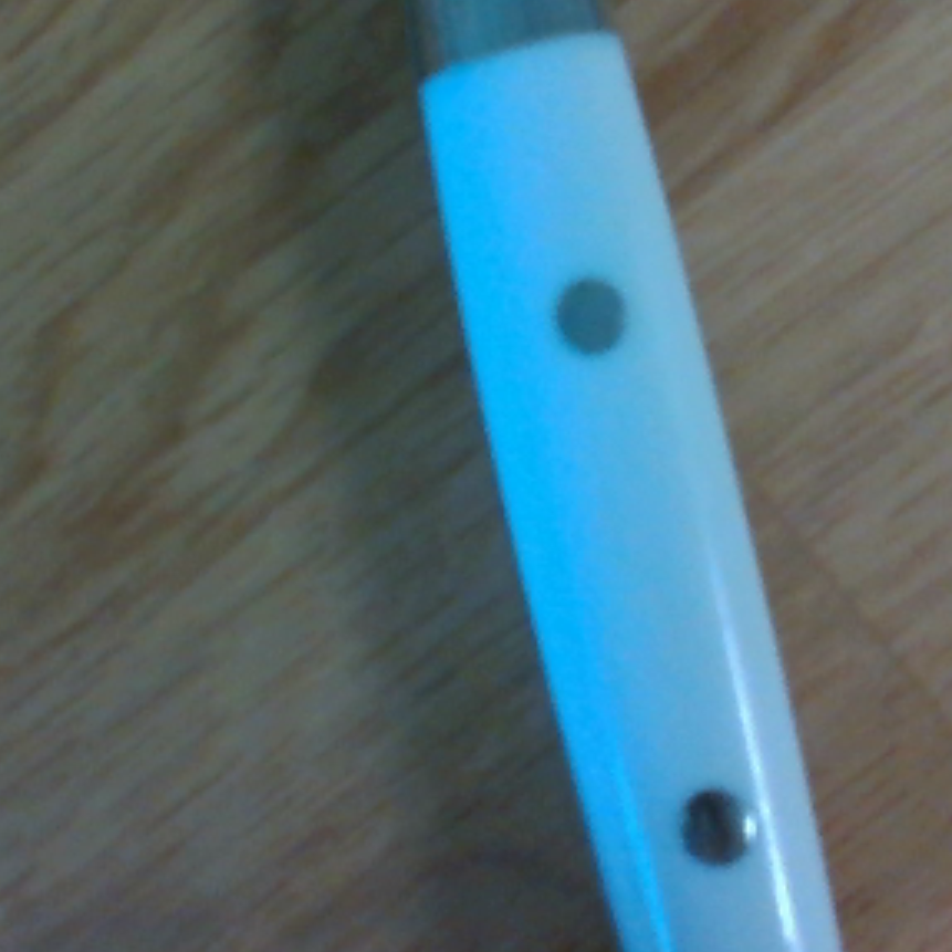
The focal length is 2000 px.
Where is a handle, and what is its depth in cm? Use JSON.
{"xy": [625, 552], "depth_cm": 13.4}
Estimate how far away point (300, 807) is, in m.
0.147
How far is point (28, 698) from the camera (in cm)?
14.7
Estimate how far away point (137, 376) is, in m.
0.148
